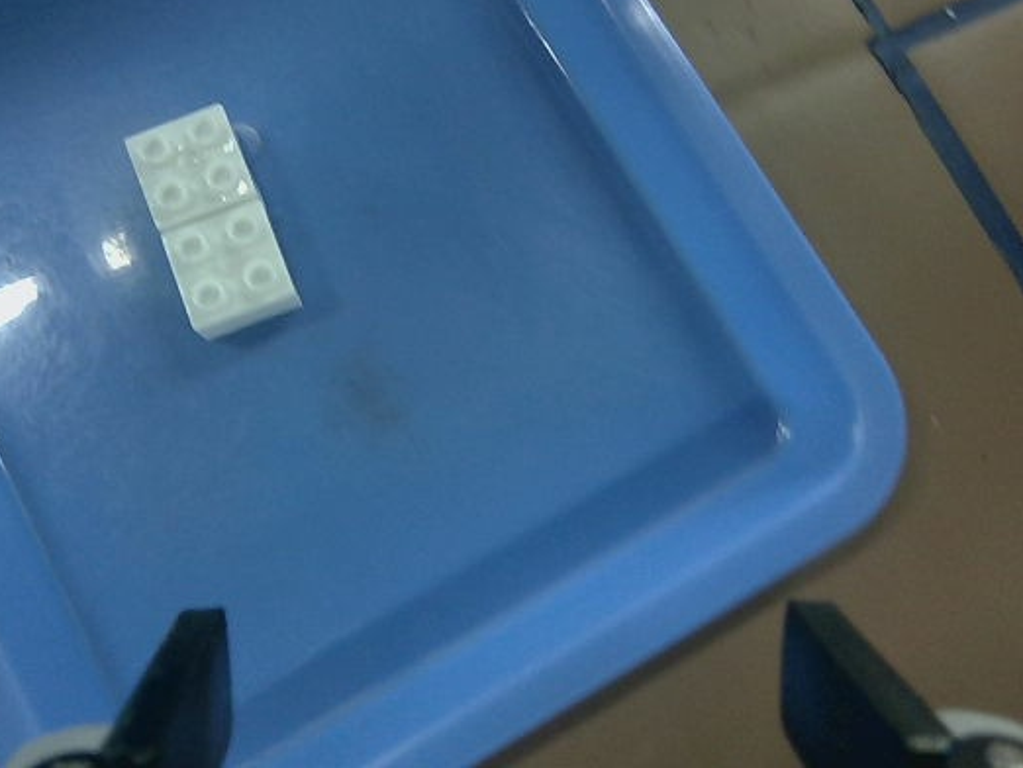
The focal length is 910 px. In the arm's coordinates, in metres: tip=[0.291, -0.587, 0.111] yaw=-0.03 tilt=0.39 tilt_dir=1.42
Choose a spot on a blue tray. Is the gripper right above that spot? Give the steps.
Blue tray: pixel (571, 400)
Spot straight below the gripper: (457, 598)
Gap right in the picture ≈ 0.036 m
Gap up in the picture ≈ 0.058 m
Picture right, in the arm's axes = (cos(yaw), sin(yaw)) = (cos(-0.03), sin(-0.03)) = (1.000, -0.030)
Picture up, in the arm's axes = (-sin(yaw), cos(yaw)) = (0.030, 1.000)
Move = gap right × picture right + gap up × picture up = 0.036 × (1.000, -0.030) + 0.058 × (0.030, 1.000) = (0.038, 0.057) m
New position = tip + move = (0.291, -0.587) + (0.038, 0.057) = (0.329, -0.530) m
Distance to move = √(0.038² + 0.057²) = 0.069 m
Lined up (within 0.02 m)? 0.069 ≥ 0.02, so no
